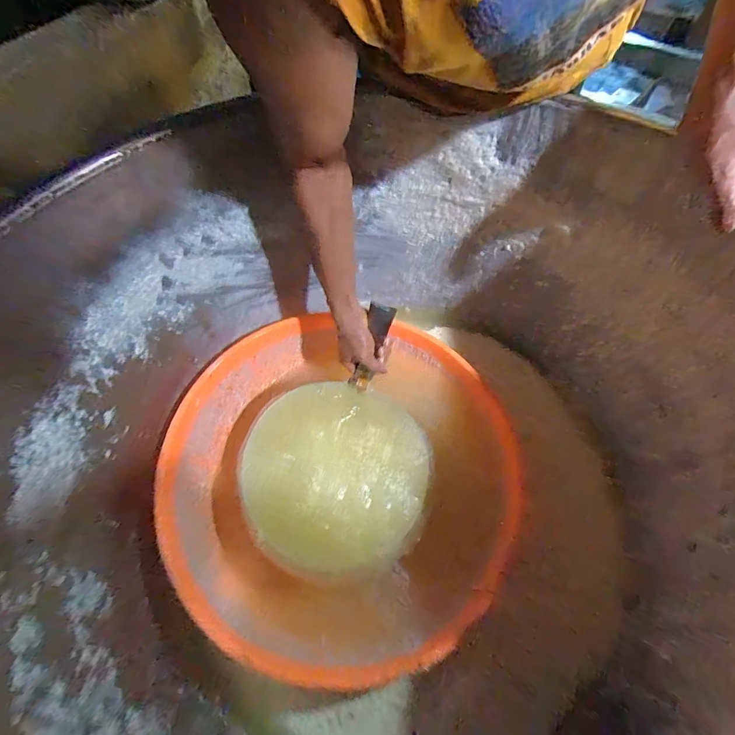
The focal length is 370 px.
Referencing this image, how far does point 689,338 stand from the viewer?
0.472 metres

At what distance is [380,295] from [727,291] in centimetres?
53.2

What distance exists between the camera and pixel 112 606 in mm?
428

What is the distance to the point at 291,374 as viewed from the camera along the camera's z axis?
0.762 metres

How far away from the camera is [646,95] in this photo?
0.380 metres

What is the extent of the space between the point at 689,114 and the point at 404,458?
53.6 centimetres

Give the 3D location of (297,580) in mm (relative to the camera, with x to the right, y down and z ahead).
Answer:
(-110, 333, 575)

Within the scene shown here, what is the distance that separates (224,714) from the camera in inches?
18.86

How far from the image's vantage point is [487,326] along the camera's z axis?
2.472 feet

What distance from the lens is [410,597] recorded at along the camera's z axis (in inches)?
21.94

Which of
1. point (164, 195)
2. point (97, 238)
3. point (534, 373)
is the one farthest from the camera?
point (534, 373)

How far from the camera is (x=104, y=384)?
47.3 cm

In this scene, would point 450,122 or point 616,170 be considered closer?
point 616,170

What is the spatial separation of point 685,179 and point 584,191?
4.22 inches

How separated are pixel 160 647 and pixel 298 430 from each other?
1.052 feet

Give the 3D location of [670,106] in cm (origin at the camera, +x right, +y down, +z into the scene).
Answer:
(30.6, -26.4, 37.2)

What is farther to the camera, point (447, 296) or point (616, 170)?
point (447, 296)

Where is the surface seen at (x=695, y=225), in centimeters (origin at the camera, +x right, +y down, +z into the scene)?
(36.9, -16.0, 41.4)

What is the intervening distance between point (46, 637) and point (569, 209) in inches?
29.58

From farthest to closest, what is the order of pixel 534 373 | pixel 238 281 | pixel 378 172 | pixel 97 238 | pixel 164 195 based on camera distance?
pixel 534 373, pixel 238 281, pixel 378 172, pixel 164 195, pixel 97 238

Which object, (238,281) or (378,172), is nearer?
(378,172)

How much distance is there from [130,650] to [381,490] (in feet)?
1.175

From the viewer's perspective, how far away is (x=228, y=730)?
47.0cm
